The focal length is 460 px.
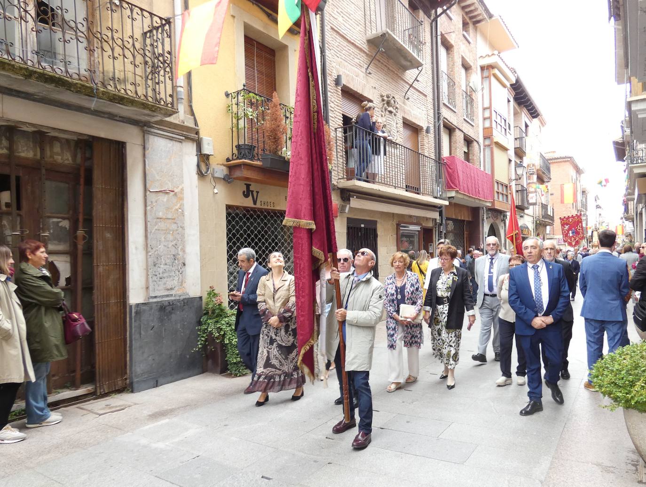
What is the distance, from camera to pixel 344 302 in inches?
173

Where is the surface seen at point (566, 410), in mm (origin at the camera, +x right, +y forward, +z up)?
(2533, 4801, -1735)

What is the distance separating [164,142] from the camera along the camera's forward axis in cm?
643

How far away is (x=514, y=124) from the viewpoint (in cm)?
2484

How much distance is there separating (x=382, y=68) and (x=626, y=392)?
10.9 m

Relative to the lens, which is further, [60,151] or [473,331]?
[473,331]

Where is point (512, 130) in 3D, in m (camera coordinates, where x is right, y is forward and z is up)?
(9.65, 23.45, 5.75)

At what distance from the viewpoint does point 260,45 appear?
345 inches

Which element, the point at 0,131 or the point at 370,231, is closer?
the point at 0,131

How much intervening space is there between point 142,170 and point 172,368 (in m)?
2.70

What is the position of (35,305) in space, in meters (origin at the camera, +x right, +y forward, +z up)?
(-2.90, 4.64, -0.62)

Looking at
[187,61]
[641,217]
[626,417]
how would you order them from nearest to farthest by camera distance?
[626,417], [187,61], [641,217]

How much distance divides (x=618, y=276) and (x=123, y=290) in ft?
19.5

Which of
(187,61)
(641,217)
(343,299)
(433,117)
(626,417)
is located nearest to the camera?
(626,417)

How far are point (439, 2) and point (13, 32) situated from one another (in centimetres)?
1321

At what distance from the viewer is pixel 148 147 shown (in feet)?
20.4

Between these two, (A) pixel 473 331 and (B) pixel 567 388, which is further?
(A) pixel 473 331

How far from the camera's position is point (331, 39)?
10477mm

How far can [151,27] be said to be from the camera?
5.99 m

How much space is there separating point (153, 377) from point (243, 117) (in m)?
4.17

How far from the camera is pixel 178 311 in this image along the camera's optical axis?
6422 millimetres

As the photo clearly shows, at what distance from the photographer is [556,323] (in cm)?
482

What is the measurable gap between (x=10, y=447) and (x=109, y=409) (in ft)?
3.86
